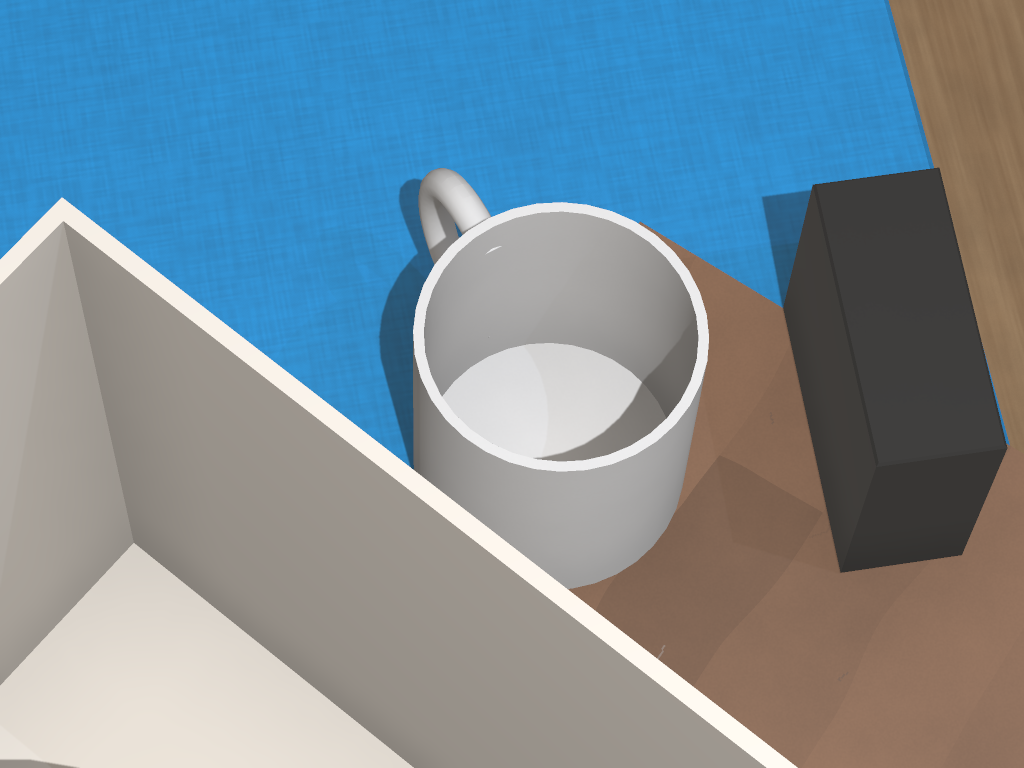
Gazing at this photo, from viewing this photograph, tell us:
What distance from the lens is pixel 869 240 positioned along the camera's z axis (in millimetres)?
949

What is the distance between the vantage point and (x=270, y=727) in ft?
3.188

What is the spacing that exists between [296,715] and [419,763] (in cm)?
4.1

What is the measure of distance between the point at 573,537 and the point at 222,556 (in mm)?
102

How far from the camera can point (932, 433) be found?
36.41 inches

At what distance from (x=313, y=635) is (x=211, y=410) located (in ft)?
0.396

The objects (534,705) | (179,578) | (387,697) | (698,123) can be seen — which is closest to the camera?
(534,705)

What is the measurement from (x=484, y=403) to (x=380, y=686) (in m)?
0.124

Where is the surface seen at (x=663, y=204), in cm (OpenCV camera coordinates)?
(4.8, -5.7, 104.9)

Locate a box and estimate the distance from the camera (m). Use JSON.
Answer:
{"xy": [892, 370], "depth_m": 0.932}

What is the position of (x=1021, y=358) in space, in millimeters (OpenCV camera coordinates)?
(316, -16, 2038)

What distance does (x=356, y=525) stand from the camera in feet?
2.693

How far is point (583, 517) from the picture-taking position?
0.942 meters

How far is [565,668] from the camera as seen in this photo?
2.598 ft

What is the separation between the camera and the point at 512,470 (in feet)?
2.997

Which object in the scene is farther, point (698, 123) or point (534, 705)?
point (698, 123)

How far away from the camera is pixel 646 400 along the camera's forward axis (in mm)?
1016

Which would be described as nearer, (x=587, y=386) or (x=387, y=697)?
(x=387, y=697)
